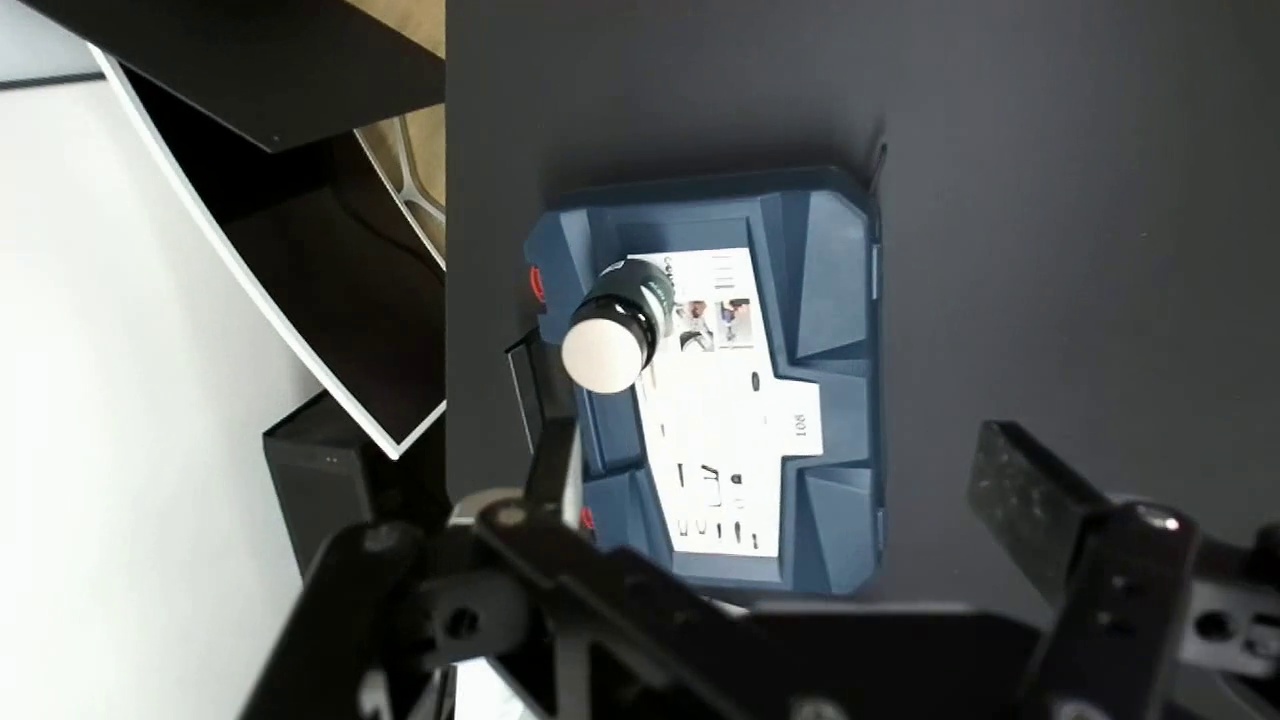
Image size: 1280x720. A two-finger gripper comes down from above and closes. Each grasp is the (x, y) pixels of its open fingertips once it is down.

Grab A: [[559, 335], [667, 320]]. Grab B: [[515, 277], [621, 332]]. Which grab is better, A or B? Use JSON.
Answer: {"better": "A", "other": "finger_hits_object"}

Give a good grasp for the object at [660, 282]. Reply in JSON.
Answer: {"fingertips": [[564, 299], [662, 371]]}

